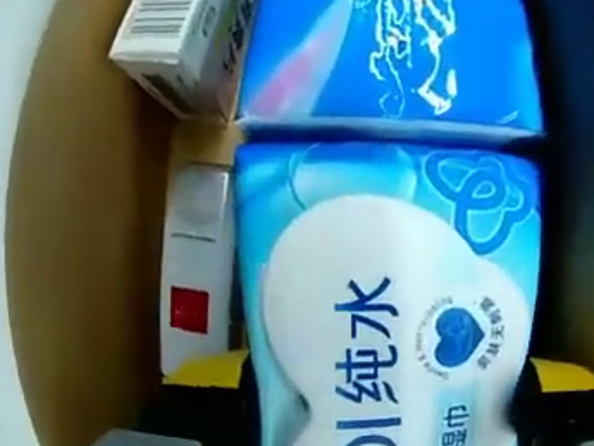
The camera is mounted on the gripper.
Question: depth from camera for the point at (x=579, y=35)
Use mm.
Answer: approx. 71 mm

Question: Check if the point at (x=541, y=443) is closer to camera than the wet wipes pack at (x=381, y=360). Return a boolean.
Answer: true

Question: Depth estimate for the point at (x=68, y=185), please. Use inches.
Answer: approx. 4.0 in

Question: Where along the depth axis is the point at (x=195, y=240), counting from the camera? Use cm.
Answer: approx. 13.1 cm

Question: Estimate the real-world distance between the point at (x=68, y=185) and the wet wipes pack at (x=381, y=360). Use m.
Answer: approx. 0.109 m

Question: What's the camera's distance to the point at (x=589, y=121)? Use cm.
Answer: approx. 7.4 cm

